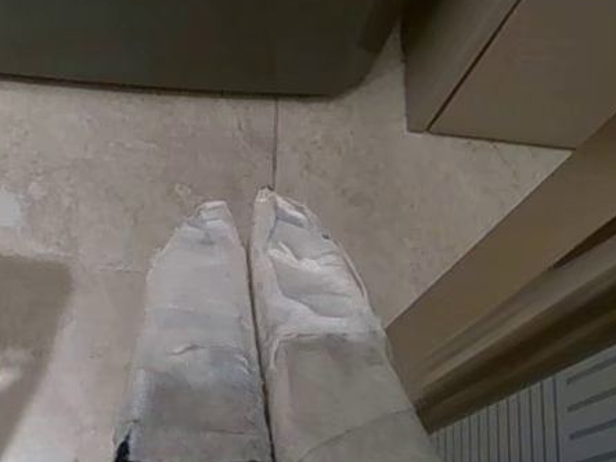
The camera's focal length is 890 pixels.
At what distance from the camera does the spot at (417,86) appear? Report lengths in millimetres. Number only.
903
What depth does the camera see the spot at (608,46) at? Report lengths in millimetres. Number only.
778
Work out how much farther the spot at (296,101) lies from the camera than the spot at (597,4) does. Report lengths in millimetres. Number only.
173
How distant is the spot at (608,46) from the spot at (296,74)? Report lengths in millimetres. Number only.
263
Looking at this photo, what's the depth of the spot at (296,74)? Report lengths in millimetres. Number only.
849
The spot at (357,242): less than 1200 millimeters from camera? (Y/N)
Y
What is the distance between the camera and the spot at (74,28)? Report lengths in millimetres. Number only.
765
